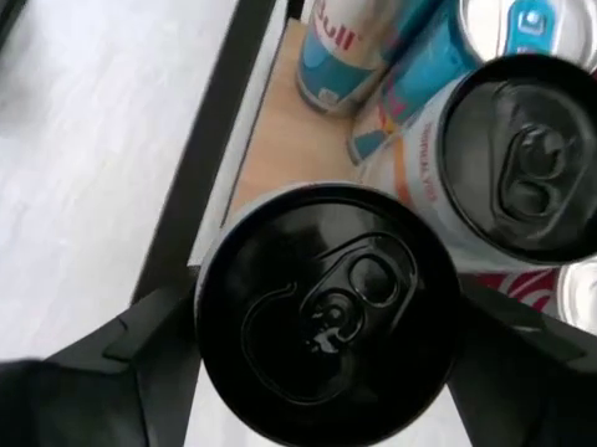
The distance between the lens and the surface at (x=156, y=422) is 6.8 cm.
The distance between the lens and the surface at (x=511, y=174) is 10.4 cm.
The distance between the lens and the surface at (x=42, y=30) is 28.6 cm.
